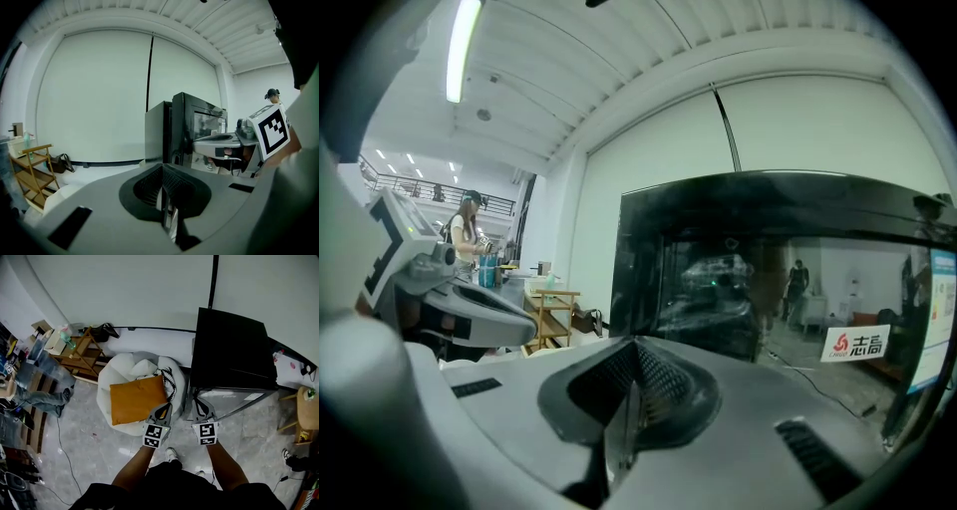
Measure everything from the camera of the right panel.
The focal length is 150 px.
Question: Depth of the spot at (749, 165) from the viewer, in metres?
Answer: Close to 0.674 metres.

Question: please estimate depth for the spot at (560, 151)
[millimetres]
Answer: I'd say 1837 millimetres.

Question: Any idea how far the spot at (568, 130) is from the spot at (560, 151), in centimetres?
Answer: That's roughly 33.8 centimetres.

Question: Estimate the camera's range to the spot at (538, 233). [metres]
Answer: About 2.108 metres from the camera.

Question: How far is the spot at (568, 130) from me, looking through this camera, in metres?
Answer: The depth is 1.628 metres.

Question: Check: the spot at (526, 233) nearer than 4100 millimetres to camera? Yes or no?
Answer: Yes.

